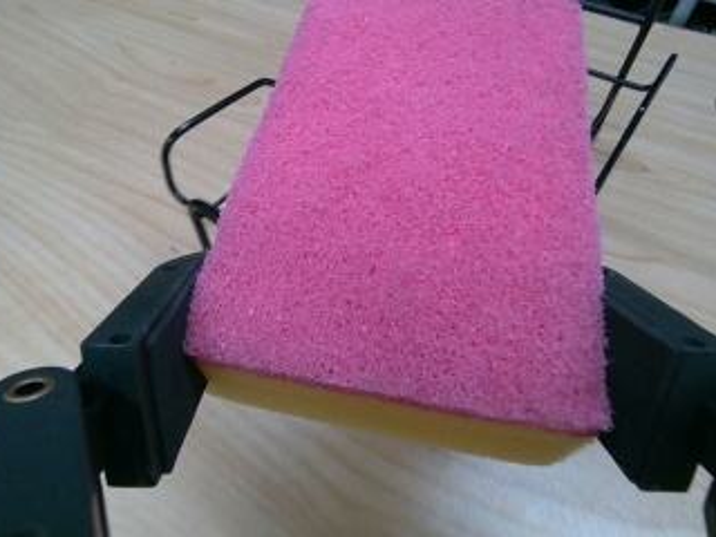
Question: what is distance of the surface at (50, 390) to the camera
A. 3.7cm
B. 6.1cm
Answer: B

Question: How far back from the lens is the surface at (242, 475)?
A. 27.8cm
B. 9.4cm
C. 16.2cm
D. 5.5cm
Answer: C

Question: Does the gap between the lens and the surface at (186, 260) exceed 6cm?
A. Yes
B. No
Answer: A

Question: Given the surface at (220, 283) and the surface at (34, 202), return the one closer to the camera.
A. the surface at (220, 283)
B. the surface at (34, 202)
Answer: A

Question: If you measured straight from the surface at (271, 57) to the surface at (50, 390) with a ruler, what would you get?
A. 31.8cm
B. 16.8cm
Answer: A

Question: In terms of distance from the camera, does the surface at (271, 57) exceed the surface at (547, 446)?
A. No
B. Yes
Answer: B

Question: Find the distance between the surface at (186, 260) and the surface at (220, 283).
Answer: 1.3cm

